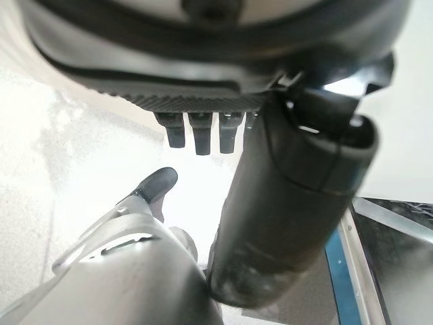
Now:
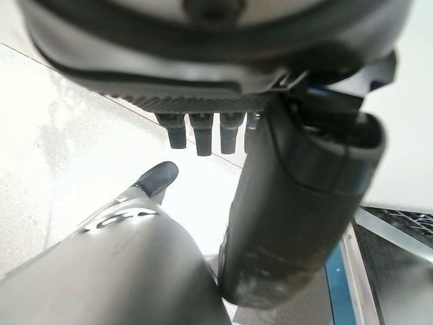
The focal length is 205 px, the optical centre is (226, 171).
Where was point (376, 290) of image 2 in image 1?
[378, 278]
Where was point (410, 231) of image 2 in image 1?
[412, 216]
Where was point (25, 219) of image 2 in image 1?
[29, 232]
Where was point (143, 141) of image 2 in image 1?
[138, 147]
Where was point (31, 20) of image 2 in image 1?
on the gripper
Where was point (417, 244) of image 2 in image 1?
[419, 227]
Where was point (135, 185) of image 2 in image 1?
[135, 193]
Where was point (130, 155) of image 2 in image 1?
[126, 161]
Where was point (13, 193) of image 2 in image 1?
[15, 209]
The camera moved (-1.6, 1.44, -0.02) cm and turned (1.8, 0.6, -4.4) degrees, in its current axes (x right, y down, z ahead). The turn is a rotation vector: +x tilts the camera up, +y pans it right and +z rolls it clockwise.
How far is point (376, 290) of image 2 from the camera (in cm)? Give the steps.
In image 1: (378, 278)
Lens distortion: small
With the camera's turn undone = (378, 278) rotated by (-1.8, -0.6, 4.4) degrees = (368, 297)
Disparity in x = 368 - 376 = -8 px, too small to triangulate
Depth ≈ 40.1 cm
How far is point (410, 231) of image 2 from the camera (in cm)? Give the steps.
In image 1: (412, 216)
Lens distortion: small
With the camera's turn undone = (412, 216) rotated by (-1.8, -0.6, 4.4) degrees = (405, 236)
Disparity in x = 405 - 410 = -5 px, too small to triangulate
Depth ≈ 65.6 cm
